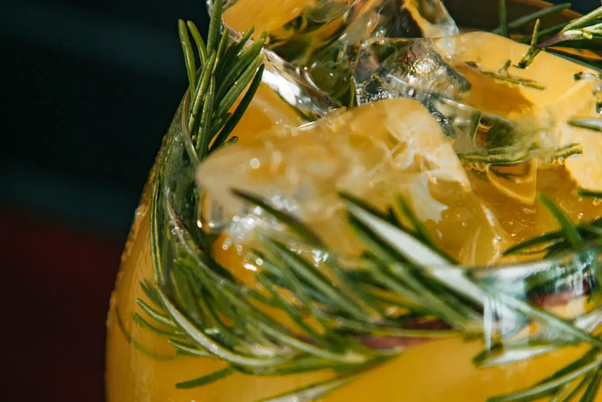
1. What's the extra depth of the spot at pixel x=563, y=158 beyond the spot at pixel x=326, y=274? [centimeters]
4.6 centimeters.
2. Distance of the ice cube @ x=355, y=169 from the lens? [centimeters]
12.2 centimeters.
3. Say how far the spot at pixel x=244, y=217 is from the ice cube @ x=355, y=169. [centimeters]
1.5 centimeters.
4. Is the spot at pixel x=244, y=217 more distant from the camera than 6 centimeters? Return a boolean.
True
